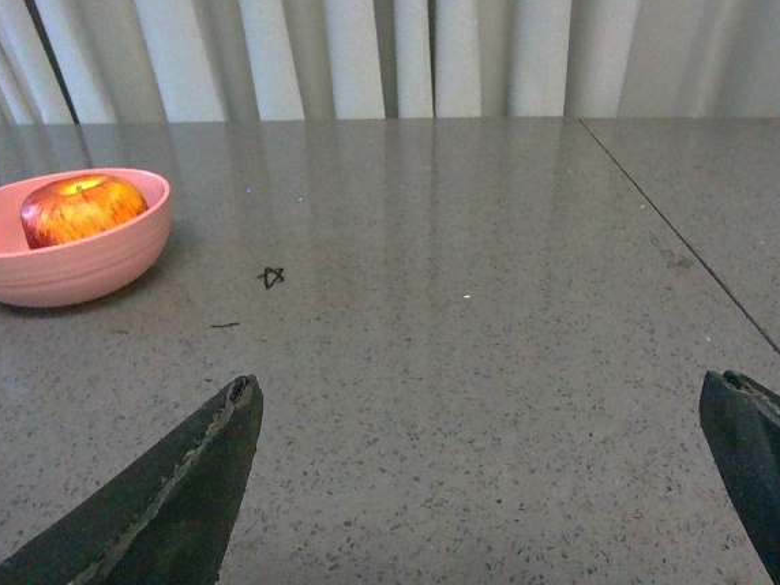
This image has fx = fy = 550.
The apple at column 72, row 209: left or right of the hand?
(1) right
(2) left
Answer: 2
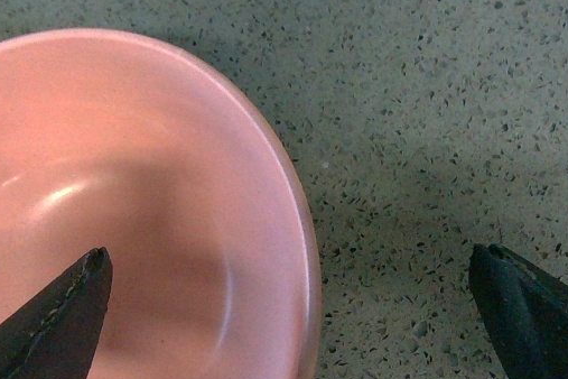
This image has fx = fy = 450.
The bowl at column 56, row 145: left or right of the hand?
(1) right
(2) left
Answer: 2
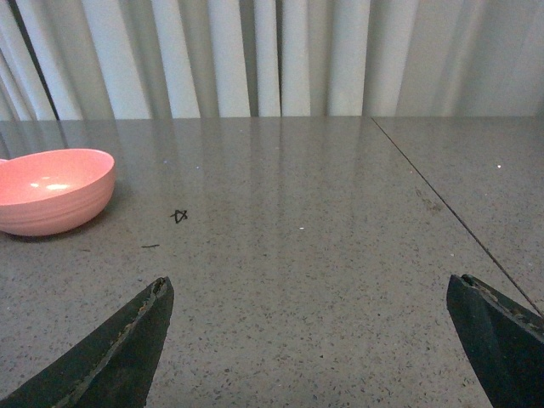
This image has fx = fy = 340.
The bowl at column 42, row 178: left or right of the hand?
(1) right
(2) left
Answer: 2
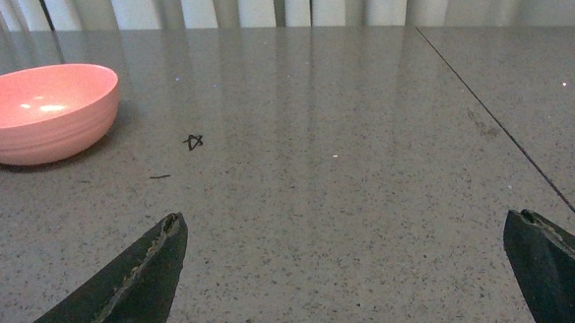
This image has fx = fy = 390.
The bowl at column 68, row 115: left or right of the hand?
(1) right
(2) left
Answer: 2
